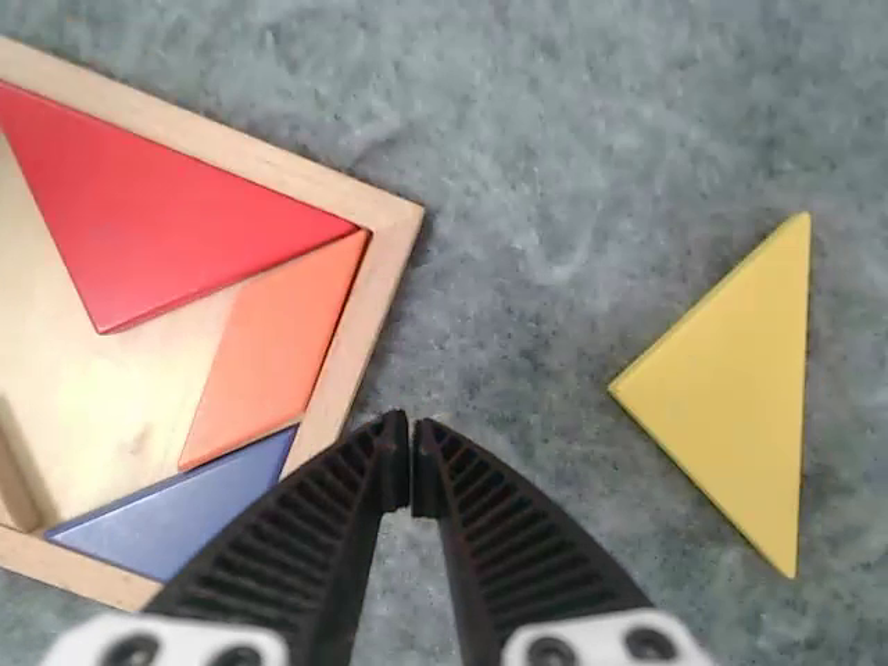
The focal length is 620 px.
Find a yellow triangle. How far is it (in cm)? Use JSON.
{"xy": [736, 389], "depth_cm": 16.4}
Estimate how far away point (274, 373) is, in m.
0.154
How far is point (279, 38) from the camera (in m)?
0.162
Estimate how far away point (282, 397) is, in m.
0.154
